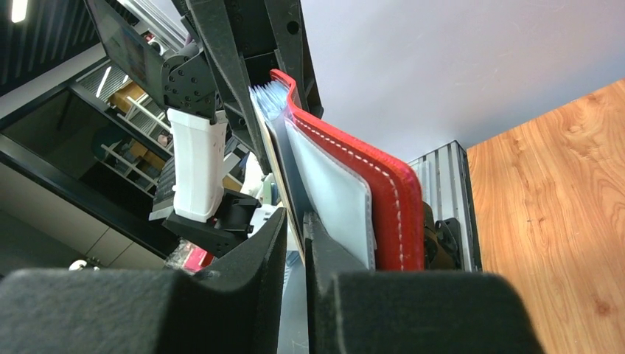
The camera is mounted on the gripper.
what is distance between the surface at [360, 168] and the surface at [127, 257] Somewhere around 446.0 cm.
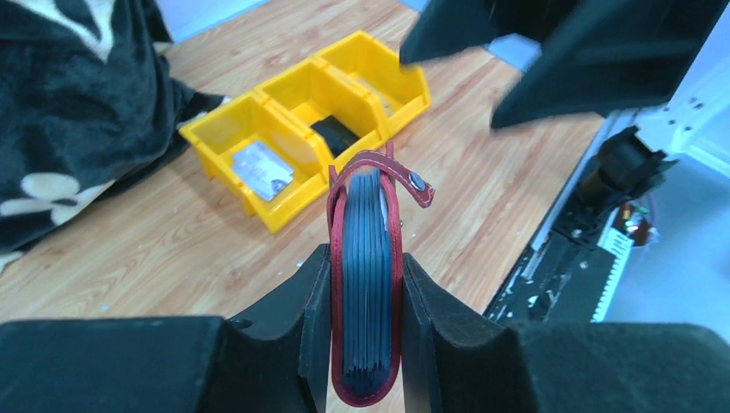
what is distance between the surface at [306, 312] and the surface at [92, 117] Somewhere around 43.4 cm.
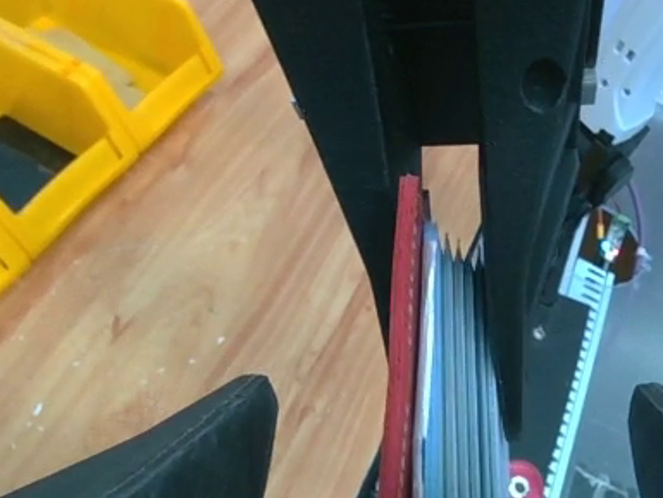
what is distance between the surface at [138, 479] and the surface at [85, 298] Somewhere around 48.7 cm.
